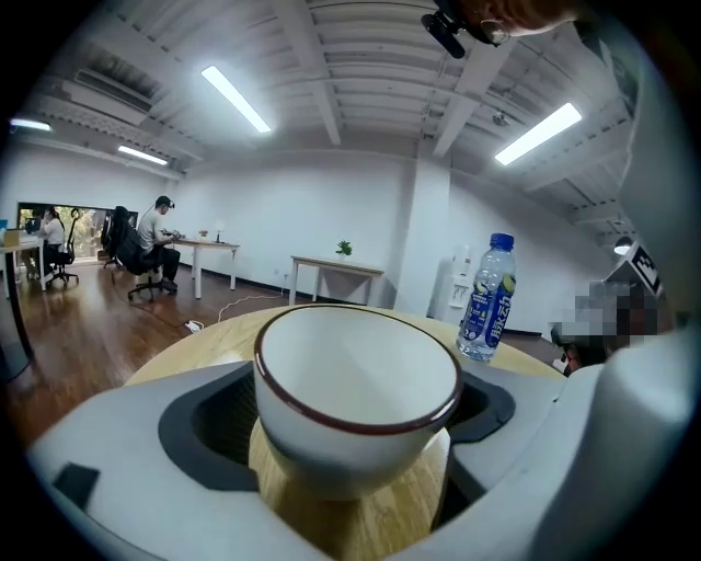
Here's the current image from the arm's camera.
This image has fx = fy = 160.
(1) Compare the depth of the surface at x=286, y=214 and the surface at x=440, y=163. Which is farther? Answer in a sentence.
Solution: Of the pair the surface at x=286, y=214 and the surface at x=440, y=163, the one farther out is the surface at x=286, y=214.
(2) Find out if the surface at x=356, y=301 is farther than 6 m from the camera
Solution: no
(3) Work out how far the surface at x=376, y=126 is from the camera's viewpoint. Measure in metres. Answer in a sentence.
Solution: The surface at x=376, y=126 lies at roughly 2.06 m from the camera.
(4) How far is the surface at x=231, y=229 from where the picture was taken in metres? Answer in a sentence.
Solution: From the lens, the surface at x=231, y=229 is about 2.88 m away.
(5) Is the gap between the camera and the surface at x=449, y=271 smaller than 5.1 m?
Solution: yes
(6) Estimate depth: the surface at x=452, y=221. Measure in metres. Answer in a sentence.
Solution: In this image, the depth of the surface at x=452, y=221 is roughly 2.35 m.
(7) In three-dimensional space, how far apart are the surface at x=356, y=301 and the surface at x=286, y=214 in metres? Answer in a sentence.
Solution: The distance separating the surface at x=356, y=301 and the surface at x=286, y=214 is roughly 1.96 m.
